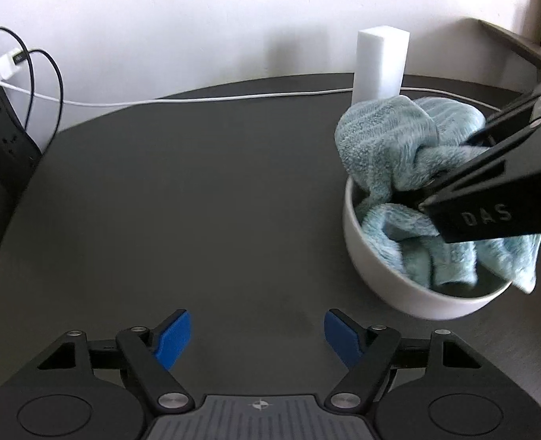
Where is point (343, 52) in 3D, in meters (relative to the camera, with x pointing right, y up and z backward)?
(0.102, 0.237, -0.356)

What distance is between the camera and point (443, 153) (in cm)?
13.9

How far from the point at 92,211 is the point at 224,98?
8.05 inches

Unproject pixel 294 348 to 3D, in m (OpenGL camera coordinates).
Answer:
(0.014, -0.071, -0.151)

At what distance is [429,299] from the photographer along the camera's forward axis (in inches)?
5.25

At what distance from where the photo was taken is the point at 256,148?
26.8cm

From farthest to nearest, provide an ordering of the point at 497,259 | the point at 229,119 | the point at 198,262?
the point at 229,119 → the point at 198,262 → the point at 497,259

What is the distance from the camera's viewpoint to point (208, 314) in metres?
0.167

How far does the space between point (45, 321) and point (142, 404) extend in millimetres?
177

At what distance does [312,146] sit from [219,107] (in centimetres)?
13.5

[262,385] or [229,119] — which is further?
[229,119]

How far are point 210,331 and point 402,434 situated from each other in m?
0.135

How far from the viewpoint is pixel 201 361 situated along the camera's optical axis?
14.8 cm

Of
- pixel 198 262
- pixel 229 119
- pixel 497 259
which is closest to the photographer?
pixel 497 259

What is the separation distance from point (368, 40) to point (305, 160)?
13.7 centimetres

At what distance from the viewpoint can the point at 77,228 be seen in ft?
0.724

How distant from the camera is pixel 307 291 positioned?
0.570ft

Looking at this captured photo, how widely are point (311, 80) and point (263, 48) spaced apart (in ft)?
0.257

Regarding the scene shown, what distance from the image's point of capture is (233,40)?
13.03 inches

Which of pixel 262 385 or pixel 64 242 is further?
pixel 64 242

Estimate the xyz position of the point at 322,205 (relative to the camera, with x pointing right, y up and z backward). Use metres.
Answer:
(0.039, 0.011, -0.218)

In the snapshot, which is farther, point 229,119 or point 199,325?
point 229,119

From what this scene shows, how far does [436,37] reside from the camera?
32.9 centimetres
